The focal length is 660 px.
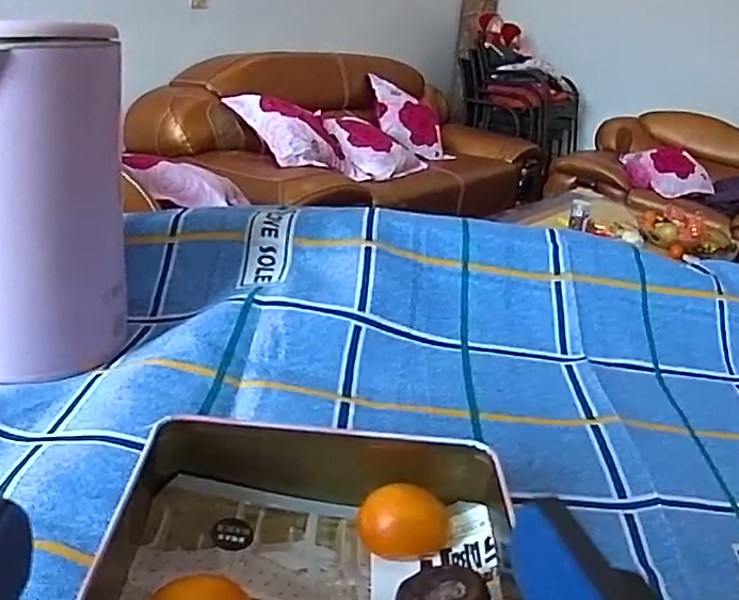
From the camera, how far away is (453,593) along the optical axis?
220 mm

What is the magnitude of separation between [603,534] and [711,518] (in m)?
0.075

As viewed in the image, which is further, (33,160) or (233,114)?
(233,114)

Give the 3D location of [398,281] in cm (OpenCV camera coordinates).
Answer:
(2.1, -1.3, 47.7)

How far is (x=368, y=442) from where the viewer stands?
277mm

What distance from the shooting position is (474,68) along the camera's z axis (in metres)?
4.023

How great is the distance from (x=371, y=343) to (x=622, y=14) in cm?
428.7

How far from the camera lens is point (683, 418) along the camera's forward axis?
404 mm

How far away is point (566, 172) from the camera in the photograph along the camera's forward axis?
339.1cm

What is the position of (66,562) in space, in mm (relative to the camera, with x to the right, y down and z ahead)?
(-121, 108, 231)

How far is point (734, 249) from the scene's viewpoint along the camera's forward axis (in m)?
2.239

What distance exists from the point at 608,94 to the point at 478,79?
0.905 m

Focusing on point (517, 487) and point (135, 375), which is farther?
point (135, 375)

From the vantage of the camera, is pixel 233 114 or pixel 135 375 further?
pixel 233 114

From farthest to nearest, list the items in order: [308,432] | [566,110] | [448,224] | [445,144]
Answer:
[566,110]
[445,144]
[448,224]
[308,432]

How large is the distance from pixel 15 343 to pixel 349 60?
10.116 feet

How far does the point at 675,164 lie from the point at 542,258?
3.206 metres

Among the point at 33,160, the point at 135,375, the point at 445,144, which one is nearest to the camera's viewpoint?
the point at 33,160

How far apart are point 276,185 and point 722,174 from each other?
2.750 m

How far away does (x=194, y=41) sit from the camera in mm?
2597

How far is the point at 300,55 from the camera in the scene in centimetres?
287.9

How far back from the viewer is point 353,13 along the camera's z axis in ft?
11.108

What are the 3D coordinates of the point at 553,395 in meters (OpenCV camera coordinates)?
(0.122, 0.061, 0.412)
